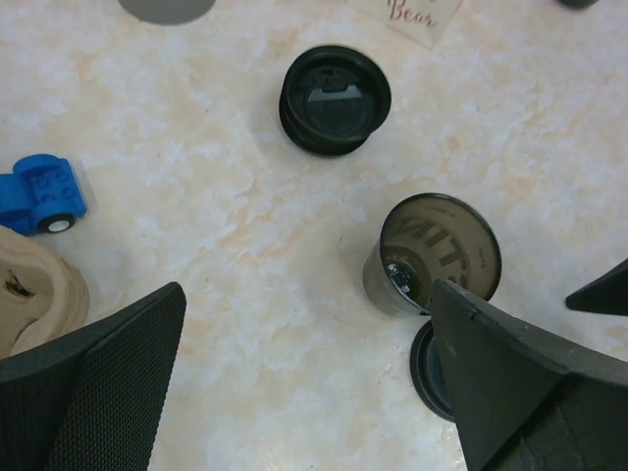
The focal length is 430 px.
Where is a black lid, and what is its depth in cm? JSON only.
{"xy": [336, 87], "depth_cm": 37.4}
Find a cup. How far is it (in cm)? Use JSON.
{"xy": [437, 240], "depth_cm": 35.0}
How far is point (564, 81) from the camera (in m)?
0.49
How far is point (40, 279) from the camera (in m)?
0.27
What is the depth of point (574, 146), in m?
0.46
